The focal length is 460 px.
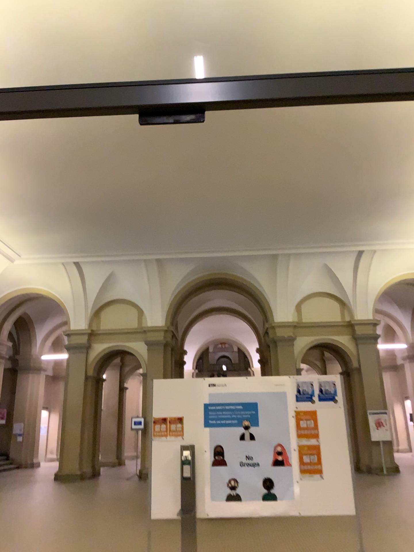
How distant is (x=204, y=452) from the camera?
4.16 metres

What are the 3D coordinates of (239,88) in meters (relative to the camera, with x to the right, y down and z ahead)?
(0.10, -0.53, 1.34)

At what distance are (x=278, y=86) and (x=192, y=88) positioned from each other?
9.9 inches

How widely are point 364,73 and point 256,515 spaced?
3775 millimetres

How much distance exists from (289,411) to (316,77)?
11.4 feet

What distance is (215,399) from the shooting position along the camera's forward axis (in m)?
4.31

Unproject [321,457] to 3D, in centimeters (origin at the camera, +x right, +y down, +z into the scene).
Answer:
(103, 168, 411)

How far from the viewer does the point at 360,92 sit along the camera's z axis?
133cm

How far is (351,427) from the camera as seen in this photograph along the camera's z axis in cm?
425

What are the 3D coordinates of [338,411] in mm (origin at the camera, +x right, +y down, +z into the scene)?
(1216, 1302, 4211)

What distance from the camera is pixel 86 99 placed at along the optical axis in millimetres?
1347

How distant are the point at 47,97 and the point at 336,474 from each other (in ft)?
12.8

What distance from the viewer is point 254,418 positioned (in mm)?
4246

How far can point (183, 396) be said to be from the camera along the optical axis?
4336 millimetres

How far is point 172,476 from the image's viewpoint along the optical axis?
4102mm

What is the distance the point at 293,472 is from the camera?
4.08 metres
